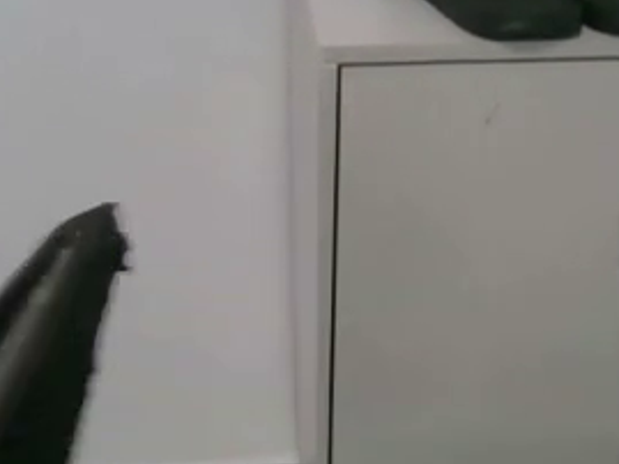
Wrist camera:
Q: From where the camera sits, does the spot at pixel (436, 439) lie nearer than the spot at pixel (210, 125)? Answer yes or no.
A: yes
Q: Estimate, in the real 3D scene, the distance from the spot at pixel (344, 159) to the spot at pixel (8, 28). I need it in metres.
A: approximately 0.29 meters
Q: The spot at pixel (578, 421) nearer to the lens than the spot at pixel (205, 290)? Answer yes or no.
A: yes
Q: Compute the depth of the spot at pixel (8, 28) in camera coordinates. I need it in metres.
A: approximately 0.49 meters
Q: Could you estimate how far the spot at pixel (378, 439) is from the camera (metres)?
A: approximately 0.42 meters
